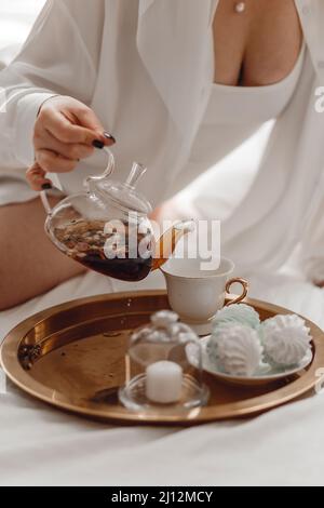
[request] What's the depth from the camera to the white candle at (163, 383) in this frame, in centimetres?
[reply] It's 129.5 cm away.
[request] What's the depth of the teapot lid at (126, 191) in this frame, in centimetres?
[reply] It's 142.3 cm away.
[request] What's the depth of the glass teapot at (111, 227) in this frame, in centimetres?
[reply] It's 140.7 cm away.
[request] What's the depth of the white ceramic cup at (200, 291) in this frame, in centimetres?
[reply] It's 149.7 cm away.
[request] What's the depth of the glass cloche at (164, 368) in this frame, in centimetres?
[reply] It's 129.8 cm away.
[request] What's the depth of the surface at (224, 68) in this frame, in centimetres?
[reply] It's 176.6 cm away.
